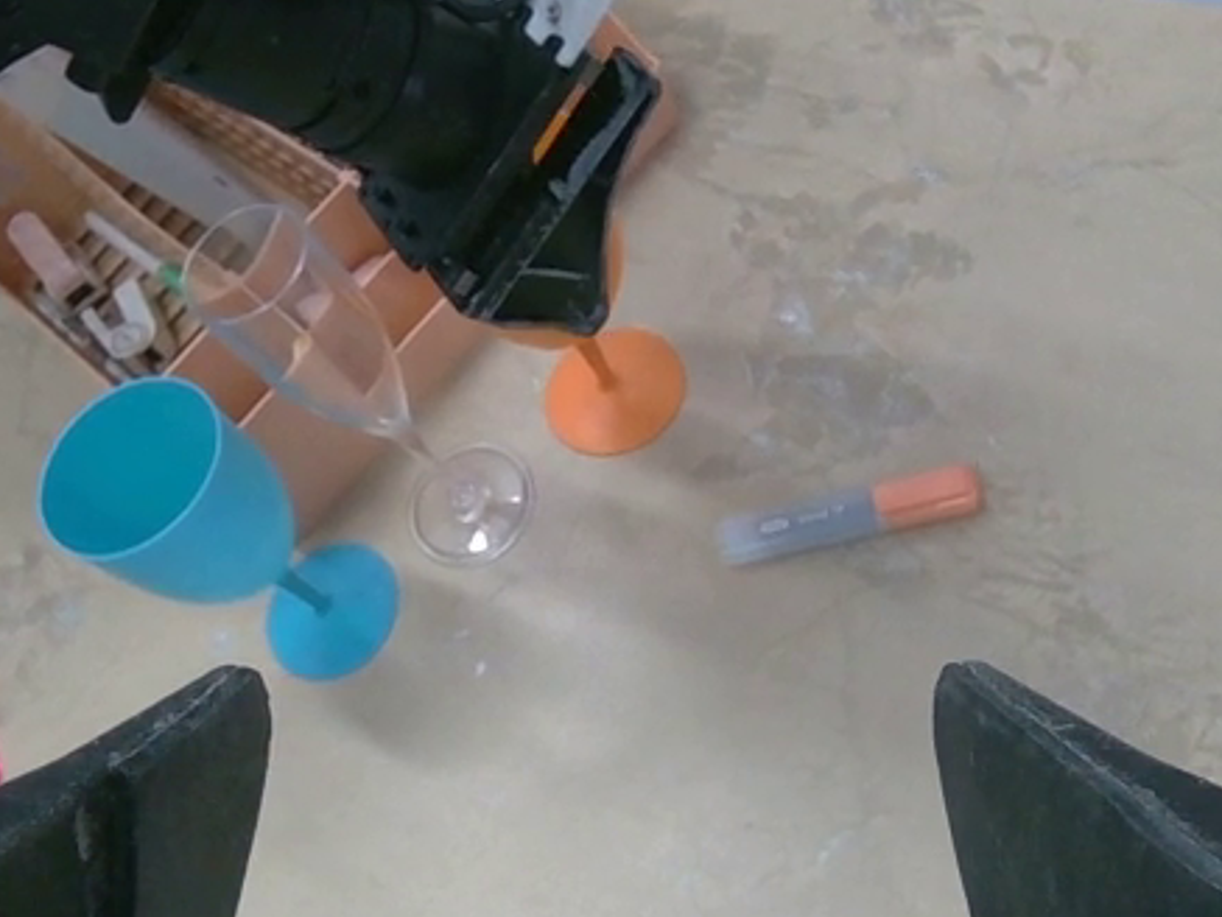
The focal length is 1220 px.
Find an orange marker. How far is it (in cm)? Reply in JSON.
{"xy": [940, 496], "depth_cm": 53.5}
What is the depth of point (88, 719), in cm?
64.9
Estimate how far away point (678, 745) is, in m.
0.544
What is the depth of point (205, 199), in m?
0.585
